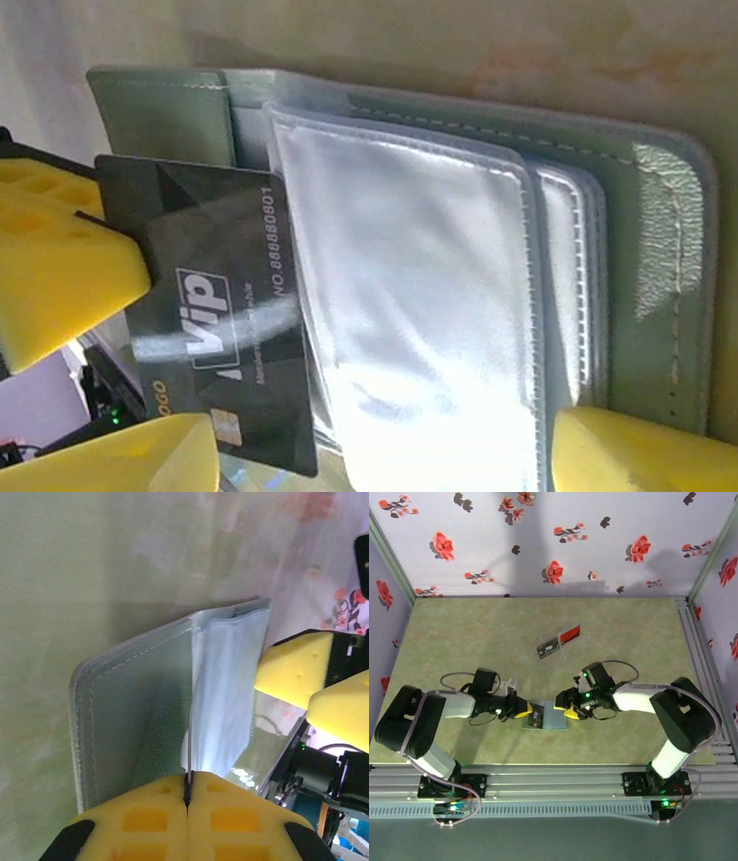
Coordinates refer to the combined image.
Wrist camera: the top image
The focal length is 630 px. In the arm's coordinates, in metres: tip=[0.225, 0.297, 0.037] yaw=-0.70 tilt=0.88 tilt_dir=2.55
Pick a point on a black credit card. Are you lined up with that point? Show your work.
Black credit card: pixel (214, 307)
Where the gripper would land if lowered vertically: (475, 376)
Error right in the image ≈ -0.071 m
Error up in the image ≈ -0.023 m, ignoring height (the point only appears above the landing spot because of the viewpoint)
Image right, in the arm's axes = (cos(yaw), sin(yaw)) = (cos(-0.70), sin(-0.70)) = (0.765, -0.644)
Image up, in the arm's axes = (-sin(yaw), cos(yaw)) = (0.644, 0.765)
Move = error right × image right + error up × image up = -0.071 × (0.765, -0.644) + (-0.023) × (0.644, 0.765) = (-0.069, 0.028) m
Goal = tip + move = (0.225, 0.297) + (-0.069, 0.028) = (0.156, 0.325) m
Length of the move = √((-0.069)² + 0.028²) = 0.074 m
Lined up (within 0.02 m)? 0.074 ≥ 0.02, so no
